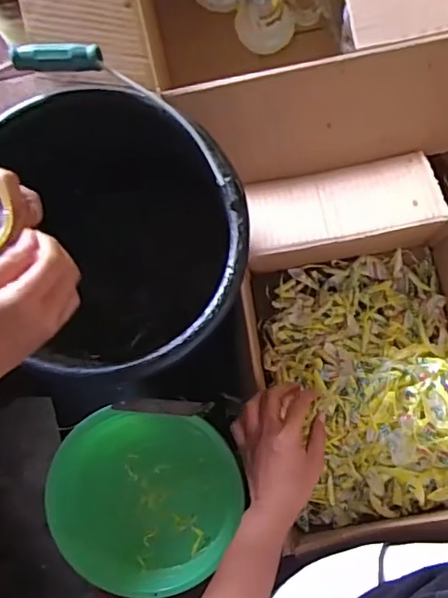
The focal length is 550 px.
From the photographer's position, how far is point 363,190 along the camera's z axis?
0.649 meters

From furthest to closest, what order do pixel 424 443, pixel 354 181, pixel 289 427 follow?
pixel 354 181 > pixel 424 443 > pixel 289 427

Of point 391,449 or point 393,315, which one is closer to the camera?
point 391,449

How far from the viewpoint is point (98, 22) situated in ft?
2.137

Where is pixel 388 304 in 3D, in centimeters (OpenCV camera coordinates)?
(21.1, 0.8, 68.9)

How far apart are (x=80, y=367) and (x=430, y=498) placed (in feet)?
1.403

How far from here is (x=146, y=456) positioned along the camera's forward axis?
684mm

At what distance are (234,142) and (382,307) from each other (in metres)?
0.263

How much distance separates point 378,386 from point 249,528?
0.775 ft

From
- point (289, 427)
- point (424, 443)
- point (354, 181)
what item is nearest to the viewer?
point (289, 427)

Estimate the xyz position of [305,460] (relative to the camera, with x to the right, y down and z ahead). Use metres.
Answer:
(0.082, 0.163, 0.531)

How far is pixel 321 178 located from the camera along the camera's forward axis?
67.9 centimetres

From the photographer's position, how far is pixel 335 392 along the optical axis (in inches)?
25.55

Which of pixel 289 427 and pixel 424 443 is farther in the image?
pixel 424 443

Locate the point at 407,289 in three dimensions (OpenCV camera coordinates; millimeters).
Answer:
(236, -11, 692)

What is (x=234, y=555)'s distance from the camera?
49.9cm

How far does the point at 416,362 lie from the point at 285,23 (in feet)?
1.529

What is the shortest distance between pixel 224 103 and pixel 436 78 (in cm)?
23.4

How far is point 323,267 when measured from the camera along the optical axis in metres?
0.719

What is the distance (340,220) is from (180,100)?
0.698 feet

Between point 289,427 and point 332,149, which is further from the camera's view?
point 332,149

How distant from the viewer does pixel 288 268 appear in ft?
2.367

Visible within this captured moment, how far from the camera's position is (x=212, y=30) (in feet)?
2.645
